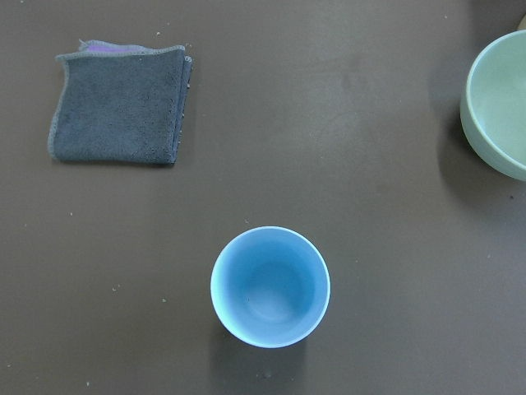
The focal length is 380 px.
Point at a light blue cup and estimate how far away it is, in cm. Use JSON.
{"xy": [271, 283], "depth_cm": 32.3}
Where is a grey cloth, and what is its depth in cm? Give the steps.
Pixel: (119, 113)
Endpoints: (59, 99), (183, 107)
Size in pixels = sqrt((183 - 59)**2 + (107 - 99)**2) = 124 px
Actual size ~ 12.5 cm
Distance from the camera = focal length * actual size / size in pixels = 380 * 12.5 / 124 = 38.3 cm
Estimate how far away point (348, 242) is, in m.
0.332
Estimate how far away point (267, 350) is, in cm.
31.1
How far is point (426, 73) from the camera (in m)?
0.372
